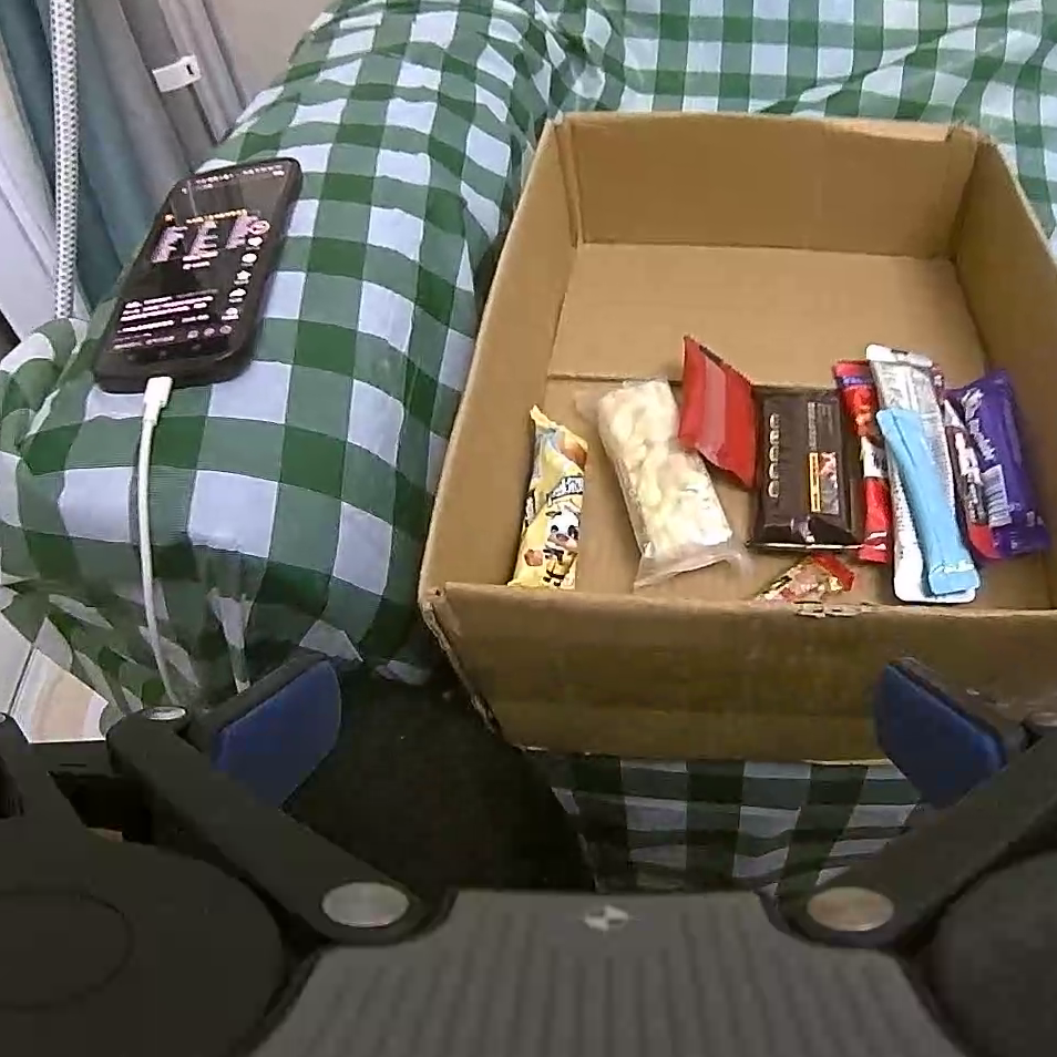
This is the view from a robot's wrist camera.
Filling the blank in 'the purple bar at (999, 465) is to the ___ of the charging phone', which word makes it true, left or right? right
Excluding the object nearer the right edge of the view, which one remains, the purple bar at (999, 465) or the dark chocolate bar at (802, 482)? the dark chocolate bar
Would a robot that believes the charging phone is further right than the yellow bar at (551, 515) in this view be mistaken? yes
